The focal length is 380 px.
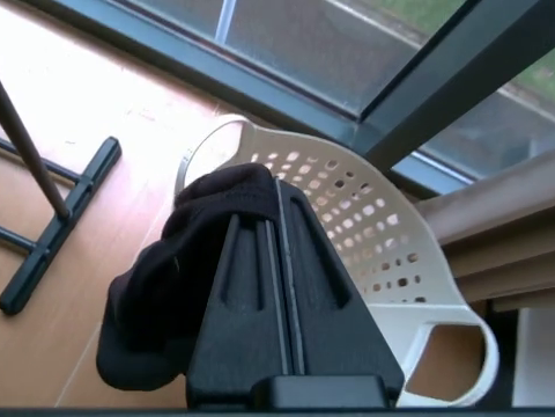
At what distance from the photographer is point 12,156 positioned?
74.1cm

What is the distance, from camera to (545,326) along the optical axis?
90.8 centimetres

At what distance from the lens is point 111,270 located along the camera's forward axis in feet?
2.456

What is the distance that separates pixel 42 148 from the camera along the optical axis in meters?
0.761

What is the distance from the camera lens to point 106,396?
2.231 feet
